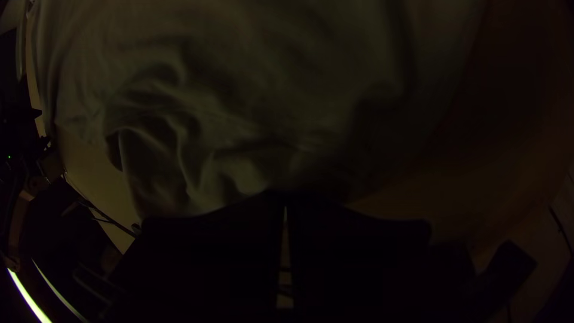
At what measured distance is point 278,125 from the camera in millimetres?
102

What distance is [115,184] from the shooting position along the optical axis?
0.172 m

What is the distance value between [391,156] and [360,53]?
5.6 centimetres

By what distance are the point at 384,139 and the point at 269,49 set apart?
0.231 feet

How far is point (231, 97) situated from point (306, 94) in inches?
1.47

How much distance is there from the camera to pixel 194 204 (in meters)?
0.115

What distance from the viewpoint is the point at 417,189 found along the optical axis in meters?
0.104

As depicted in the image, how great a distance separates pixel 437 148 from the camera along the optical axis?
91 mm

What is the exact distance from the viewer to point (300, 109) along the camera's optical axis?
0.098 meters

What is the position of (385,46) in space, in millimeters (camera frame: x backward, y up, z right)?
(-76, 39, 43)

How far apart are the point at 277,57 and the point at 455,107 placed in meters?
0.095

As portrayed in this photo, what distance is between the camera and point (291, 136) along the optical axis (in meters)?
0.094

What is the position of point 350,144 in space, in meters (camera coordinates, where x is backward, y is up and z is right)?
(-0.098, -0.004, 0.031)

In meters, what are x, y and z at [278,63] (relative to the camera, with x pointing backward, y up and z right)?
(-0.090, 0.033, -0.003)

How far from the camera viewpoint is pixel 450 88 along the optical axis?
7.6 centimetres

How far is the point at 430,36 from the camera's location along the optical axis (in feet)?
0.223

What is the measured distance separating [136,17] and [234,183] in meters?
0.121

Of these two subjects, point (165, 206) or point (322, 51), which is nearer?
point (322, 51)

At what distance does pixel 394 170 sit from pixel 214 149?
0.097m

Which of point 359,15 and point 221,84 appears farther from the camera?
point 221,84
